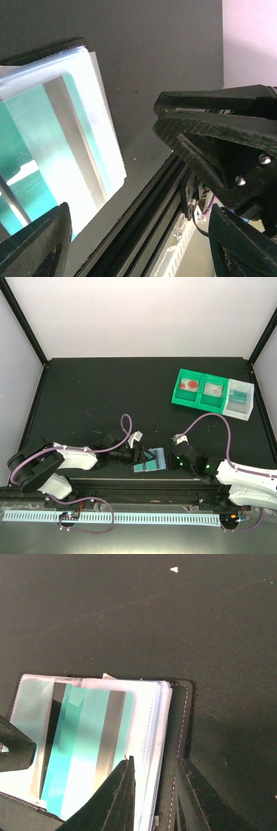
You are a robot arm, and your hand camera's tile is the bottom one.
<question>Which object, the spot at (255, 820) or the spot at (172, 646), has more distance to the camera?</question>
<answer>The spot at (172, 646).</answer>
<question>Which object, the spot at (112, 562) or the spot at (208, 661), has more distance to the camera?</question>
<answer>The spot at (112, 562).</answer>
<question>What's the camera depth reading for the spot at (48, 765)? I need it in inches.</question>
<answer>About 6.2 inches.</answer>
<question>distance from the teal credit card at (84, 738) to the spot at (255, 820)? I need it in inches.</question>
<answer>About 4.2 inches.</answer>
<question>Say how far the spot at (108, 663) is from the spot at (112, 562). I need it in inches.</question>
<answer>About 3.6 inches.</answer>
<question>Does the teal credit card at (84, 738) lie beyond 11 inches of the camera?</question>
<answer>No.</answer>
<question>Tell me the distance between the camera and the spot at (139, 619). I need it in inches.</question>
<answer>About 6.5 inches.</answer>
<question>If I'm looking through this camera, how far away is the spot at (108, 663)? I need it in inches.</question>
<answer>About 6.6 inches.</answer>
